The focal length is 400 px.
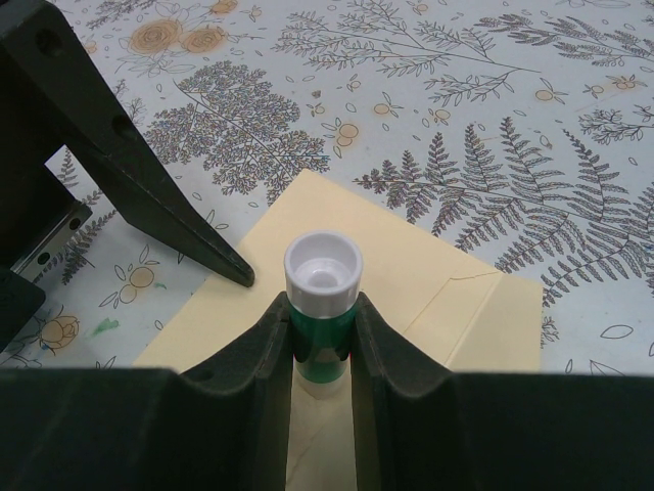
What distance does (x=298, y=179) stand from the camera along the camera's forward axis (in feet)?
0.696

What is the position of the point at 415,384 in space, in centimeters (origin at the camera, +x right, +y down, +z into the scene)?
(1.6, 2.4, 7.2)

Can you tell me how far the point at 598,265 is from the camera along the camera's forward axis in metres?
0.170

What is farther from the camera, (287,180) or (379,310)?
(287,180)

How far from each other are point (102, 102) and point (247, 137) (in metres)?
0.101

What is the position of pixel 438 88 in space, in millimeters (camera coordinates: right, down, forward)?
(65, -93, 231)

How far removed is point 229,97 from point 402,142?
4.48 inches

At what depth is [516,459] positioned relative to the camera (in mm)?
30

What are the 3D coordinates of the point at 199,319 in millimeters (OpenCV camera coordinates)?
(-58, 31, 181)

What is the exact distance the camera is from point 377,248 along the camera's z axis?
0.613 feet

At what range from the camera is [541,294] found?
0.548 ft

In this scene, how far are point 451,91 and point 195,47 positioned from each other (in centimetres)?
17.9

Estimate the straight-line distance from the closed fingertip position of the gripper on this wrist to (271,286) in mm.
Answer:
43

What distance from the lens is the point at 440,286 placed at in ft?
0.570

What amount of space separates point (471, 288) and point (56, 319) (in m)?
0.194

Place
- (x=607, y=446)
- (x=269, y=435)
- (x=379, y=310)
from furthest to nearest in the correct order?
(x=379, y=310)
(x=269, y=435)
(x=607, y=446)

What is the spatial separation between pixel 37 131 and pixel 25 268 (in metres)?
0.062

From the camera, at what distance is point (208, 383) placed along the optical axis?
2.79 inches

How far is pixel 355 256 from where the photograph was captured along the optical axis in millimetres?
100

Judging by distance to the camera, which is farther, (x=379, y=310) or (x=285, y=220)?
(x=285, y=220)

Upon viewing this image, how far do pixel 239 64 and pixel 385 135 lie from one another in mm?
117

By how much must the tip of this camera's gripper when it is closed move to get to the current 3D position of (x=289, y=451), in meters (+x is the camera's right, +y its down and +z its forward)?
(-0.013, 0.057, 0.001)

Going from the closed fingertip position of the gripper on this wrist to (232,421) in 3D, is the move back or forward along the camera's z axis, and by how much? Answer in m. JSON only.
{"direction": "back", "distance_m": 0.101}

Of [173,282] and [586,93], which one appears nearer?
[173,282]

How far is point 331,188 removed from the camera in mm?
206

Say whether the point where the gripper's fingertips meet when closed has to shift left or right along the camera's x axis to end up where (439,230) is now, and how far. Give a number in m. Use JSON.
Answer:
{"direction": "right", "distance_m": 0.054}

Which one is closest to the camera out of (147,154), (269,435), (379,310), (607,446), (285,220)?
(607,446)
